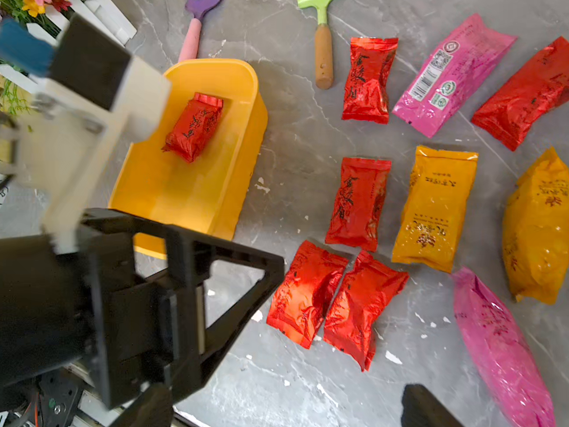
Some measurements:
> In a mirror-image copy of this picture, where would the red sachet @ (559, 73) be relative to the pink sachet @ (465, 58): left or right?
Left
> To slide the red sachet @ (559, 73) away from the pink sachet @ (465, 58), which way should I push it, right or left, from the camera's view?
Right
